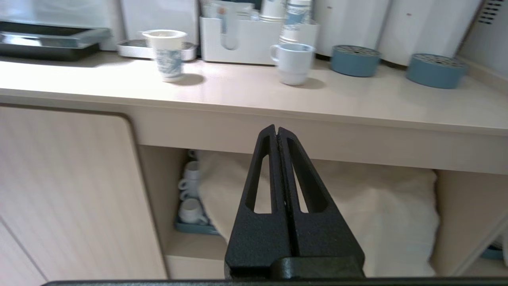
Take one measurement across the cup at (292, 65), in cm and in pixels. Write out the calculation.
True size ≈ 9.4 cm
Endpoints: (292, 43), (292, 85)
Size in pixels = 85 − 43 = 42 px
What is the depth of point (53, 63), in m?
0.59
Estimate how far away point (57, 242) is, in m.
0.71
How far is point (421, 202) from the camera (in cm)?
74.0
